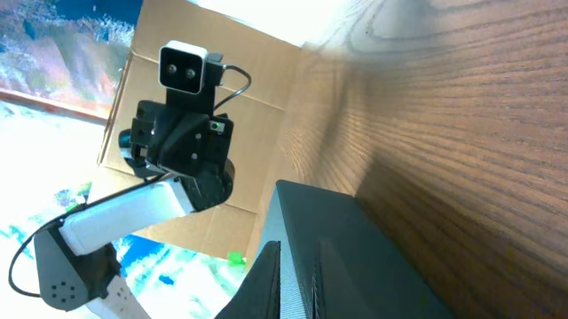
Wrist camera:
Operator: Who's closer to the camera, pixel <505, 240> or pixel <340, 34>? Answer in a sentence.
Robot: Of pixel <505, 240> and pixel <340, 34>, the lower depth value goes to pixel <505, 240>.
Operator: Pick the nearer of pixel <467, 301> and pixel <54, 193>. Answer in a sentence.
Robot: Checking pixel <467, 301> against pixel <54, 193>, the one with less depth is pixel <467, 301>.
